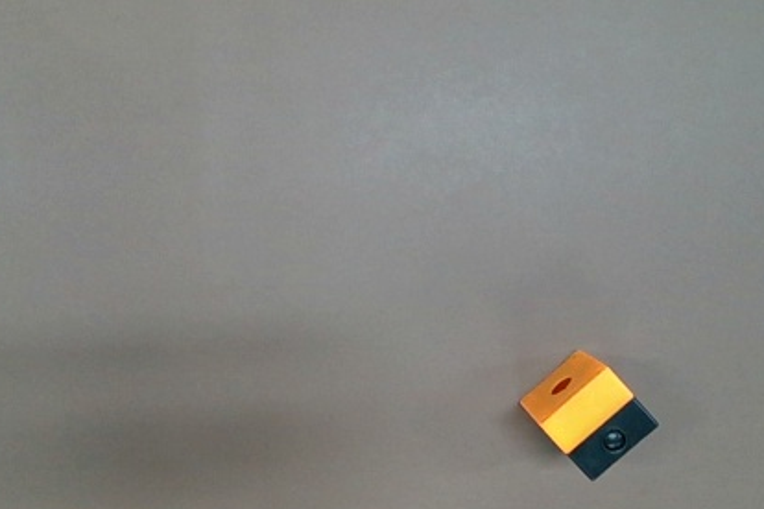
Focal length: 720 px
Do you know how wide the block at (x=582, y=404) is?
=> 92 mm
